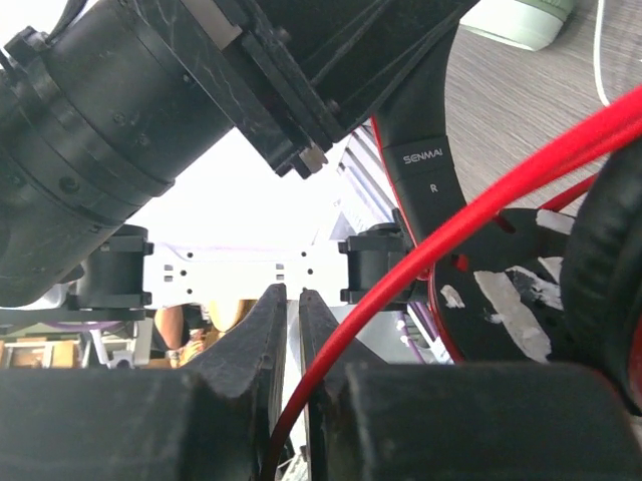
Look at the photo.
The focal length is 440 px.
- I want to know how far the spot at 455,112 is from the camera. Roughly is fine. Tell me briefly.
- Roughly 52 centimeters.
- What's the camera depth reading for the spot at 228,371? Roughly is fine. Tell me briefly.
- The camera is 8 centimeters from the spot at 228,371.
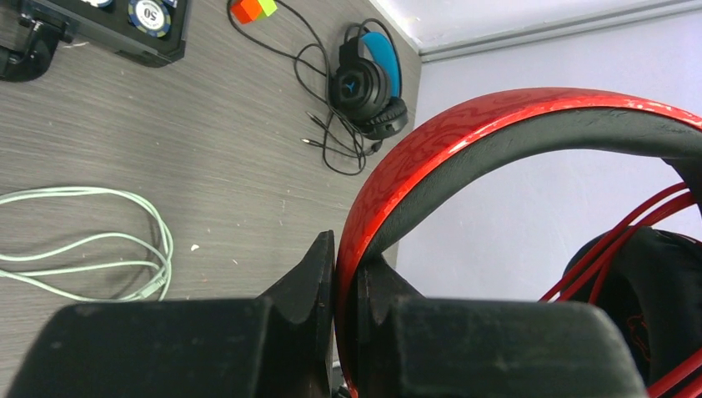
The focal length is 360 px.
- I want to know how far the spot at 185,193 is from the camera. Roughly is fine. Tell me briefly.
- Roughly 43 centimeters.
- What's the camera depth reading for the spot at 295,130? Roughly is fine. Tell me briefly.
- The camera is 58 centimeters from the spot at 295,130.
